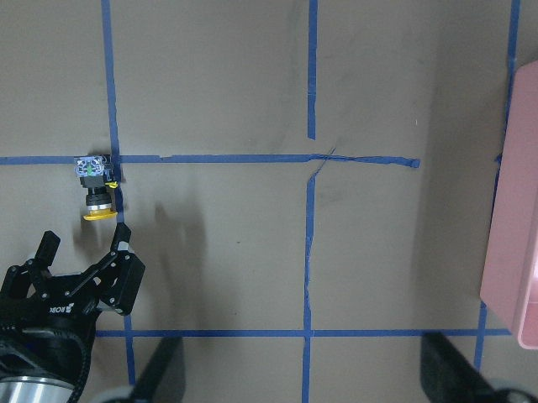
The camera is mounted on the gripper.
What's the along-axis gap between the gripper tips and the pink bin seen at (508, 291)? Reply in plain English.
Roughly 27.9 centimetres.
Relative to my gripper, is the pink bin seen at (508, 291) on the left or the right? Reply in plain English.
Confirmed: right.
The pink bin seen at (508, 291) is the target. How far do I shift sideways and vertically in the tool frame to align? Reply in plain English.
Move 25.6 centimetres right and 7.3 centimetres down.
